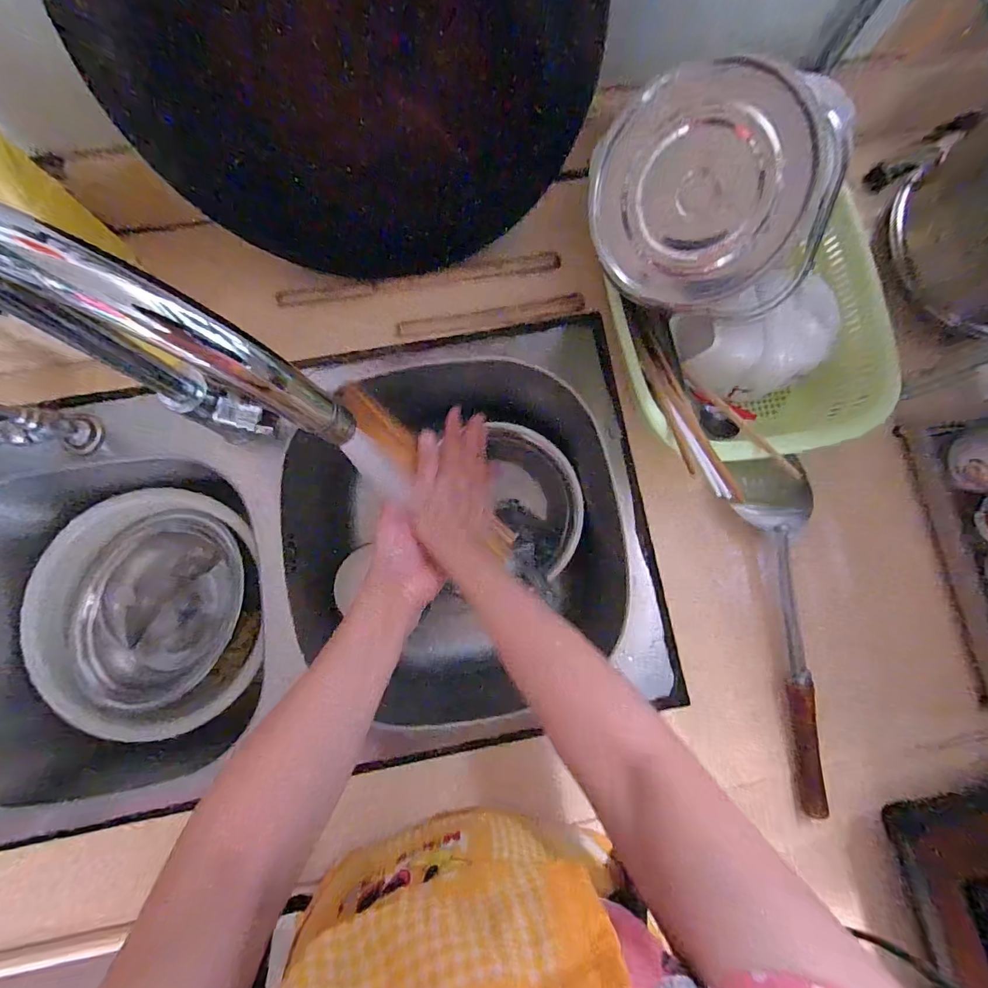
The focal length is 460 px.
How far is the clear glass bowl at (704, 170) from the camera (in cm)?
30.0
